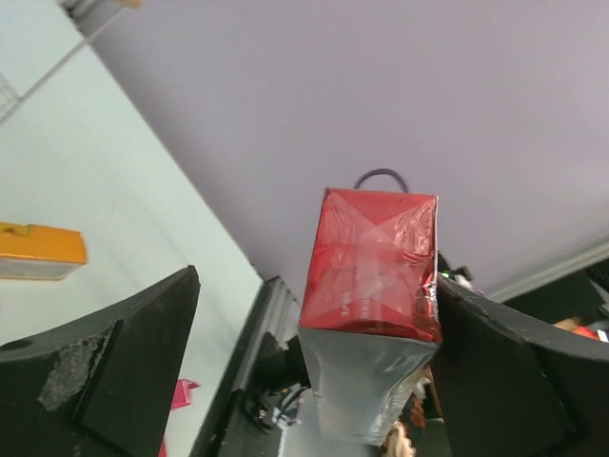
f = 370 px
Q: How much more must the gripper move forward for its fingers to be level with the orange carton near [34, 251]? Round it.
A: 13 centimetres
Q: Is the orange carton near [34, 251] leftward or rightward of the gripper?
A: left
